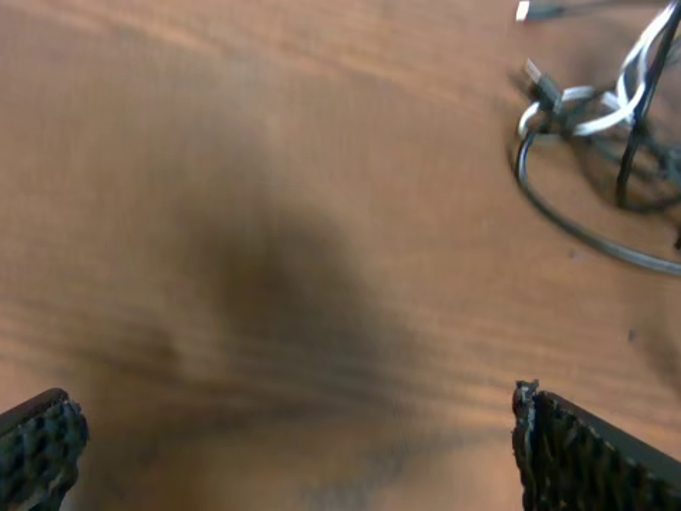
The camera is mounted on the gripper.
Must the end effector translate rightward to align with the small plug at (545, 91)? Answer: Yep.
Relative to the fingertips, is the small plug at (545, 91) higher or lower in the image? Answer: In the image, the small plug at (545, 91) appears higher than the fingertips.
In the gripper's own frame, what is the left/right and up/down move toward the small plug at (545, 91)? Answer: The alignment correction needed for the small plug at (545, 91) in the gripper's frame is 14.3 centimetres right and 4.0 centimetres up.
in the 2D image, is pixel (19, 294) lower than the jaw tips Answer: Nope.
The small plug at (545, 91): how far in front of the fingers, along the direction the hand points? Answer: Counting only the direction the gripper points, the small plug at (545, 91) is ahead of the jaw tips by 21.7 centimetres.
